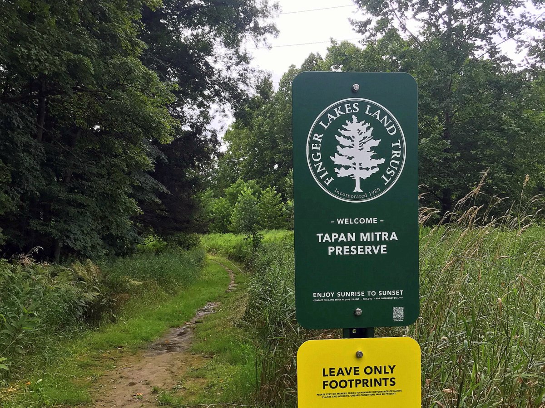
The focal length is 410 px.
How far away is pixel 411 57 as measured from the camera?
1798 cm

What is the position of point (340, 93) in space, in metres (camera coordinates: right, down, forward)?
(0.31, -0.50, 1.85)

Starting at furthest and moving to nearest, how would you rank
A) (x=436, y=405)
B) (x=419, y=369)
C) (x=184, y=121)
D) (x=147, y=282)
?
(x=184, y=121) → (x=147, y=282) → (x=436, y=405) → (x=419, y=369)

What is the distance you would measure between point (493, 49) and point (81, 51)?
58.5 feet

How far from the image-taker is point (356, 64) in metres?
18.4

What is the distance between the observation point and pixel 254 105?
712 inches

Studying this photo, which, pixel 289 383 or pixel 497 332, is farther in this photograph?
pixel 289 383

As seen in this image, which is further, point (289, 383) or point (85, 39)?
point (85, 39)

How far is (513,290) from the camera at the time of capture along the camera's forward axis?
2.77 metres

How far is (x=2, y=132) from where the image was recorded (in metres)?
8.15

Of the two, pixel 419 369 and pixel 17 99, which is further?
pixel 17 99

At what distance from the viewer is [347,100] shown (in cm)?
184

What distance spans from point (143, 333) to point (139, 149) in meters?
5.56

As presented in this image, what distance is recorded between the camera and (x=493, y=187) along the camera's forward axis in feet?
50.0

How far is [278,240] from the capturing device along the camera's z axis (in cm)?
1717

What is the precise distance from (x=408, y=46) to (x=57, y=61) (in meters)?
16.7

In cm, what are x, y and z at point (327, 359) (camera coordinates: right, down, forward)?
(24, 67, 177)

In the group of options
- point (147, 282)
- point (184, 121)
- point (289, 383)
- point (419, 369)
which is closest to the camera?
point (419, 369)

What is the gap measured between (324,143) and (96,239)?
9651 millimetres

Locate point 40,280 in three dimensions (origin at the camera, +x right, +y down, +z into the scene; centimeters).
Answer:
(-387, 128, 681)

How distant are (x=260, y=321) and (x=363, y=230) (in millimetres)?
4332

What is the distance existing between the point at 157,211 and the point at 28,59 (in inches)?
372

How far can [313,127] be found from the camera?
1.83 m
